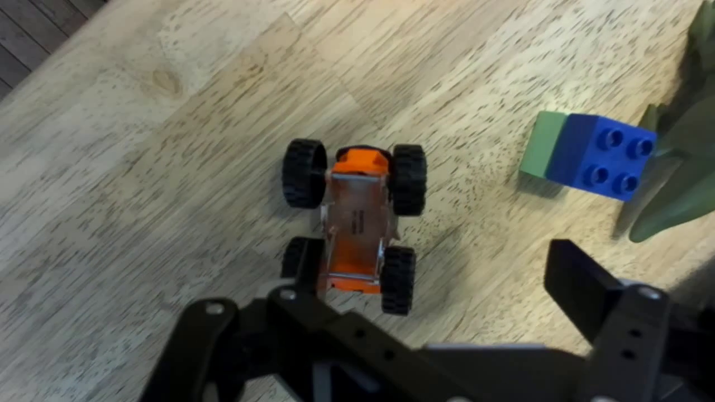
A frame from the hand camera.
What would you say the width of the blue-and-green block seen at (592, 151) is?
A) 15 mm B) 31 mm C) 66 mm
B
For this image, determine the depth of the blue-and-green block seen at (592, 151).
A) 335 mm B) 1275 mm C) 172 mm D) 654 mm
C
How far from the camera would you say the orange-and-black toy car seen at (357, 229) is?
A) 234 mm B) 116 mm C) 81 mm D) 165 mm
D
